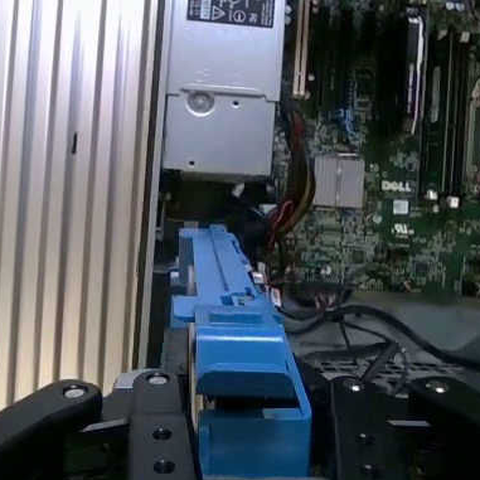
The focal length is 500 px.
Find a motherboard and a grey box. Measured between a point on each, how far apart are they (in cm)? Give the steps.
Motherboard: pixel (423, 140), depth ≈ 44.0 cm
Grey box: pixel (222, 29), depth ≈ 28.9 cm
Gap in the image plane ≈ 19.6 cm
Depth gap = 44.0 − 28.9 = 15.1 cm
Distance = √(gap in the image plane² + depth gap²) = √(19.6² + 15.1²) = 24.7 cm
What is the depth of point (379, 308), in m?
0.45
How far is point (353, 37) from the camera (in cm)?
44.1
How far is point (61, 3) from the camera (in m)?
0.46
